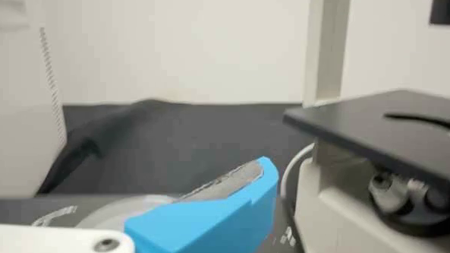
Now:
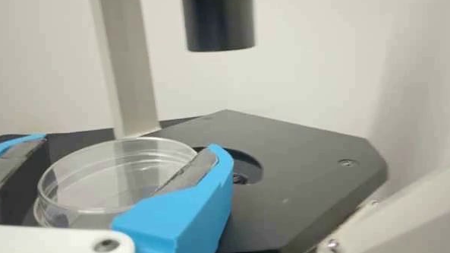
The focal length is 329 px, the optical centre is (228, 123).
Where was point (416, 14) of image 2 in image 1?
out of view
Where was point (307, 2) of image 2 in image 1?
out of view
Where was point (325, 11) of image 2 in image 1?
out of view
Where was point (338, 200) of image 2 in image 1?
out of view
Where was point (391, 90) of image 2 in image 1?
out of view
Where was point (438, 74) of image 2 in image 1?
out of view
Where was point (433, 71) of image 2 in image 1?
out of view
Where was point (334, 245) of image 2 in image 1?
out of view
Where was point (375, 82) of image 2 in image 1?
out of view
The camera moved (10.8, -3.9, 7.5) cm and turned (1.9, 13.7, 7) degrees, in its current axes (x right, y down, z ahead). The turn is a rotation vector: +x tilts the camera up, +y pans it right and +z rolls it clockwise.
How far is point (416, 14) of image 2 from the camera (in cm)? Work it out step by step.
Same point in image 1: out of view, so can't triangulate
Depth ≈ 39.2 cm
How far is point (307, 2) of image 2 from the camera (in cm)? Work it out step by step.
Same point in image 1: out of view, so can't triangulate
Depth ≈ 46.4 cm
